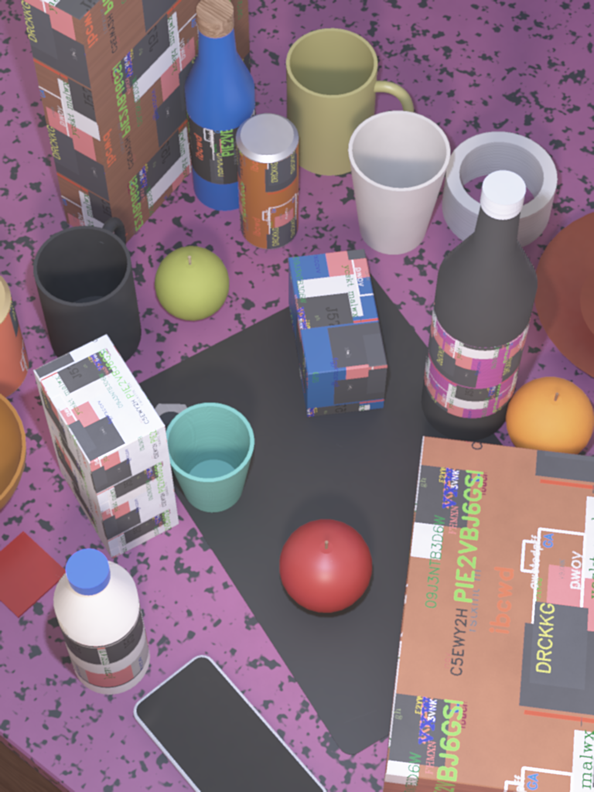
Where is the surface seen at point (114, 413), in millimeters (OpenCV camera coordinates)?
(-134, 13, 1201)

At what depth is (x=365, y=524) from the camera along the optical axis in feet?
4.397

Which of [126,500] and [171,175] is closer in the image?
[126,500]

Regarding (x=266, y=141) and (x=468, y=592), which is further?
(x=266, y=141)

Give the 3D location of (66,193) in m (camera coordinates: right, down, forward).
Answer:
(-0.204, -0.180, 1.449)

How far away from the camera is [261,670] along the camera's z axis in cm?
127.8

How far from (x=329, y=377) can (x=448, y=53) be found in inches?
16.90

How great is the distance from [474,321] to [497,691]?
10.89 inches

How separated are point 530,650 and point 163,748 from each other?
288 mm

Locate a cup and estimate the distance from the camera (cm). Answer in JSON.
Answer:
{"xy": [397, 164], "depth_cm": 146.5}

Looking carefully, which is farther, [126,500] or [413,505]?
[413,505]

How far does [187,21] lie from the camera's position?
136.5 centimetres

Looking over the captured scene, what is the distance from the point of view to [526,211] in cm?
144.2

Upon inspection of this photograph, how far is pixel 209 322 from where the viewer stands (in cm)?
144.0

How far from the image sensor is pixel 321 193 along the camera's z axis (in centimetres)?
151.1

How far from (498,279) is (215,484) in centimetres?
27.6

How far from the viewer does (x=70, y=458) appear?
4.145 feet

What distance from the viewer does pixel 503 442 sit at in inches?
54.34
